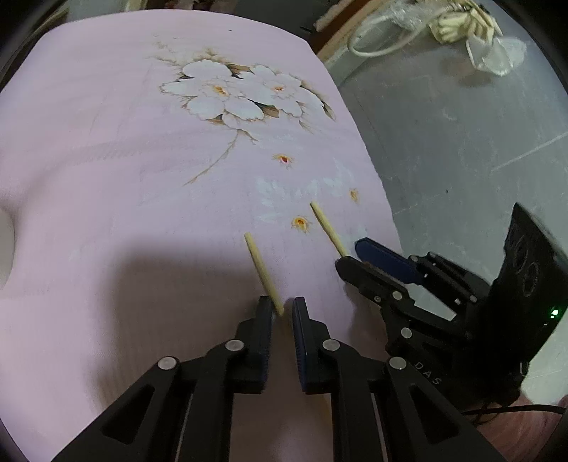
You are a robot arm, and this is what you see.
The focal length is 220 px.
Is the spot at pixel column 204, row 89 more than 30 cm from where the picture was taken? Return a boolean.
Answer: false
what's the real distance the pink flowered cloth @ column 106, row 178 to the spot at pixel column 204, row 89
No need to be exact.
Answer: From the pink flowered cloth @ column 106, row 178 to the spot at pixel column 204, row 89 it is 11 cm.
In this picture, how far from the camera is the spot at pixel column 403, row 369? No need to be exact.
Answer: Looking through the camera, the spot at pixel column 403, row 369 is about 6 cm away.
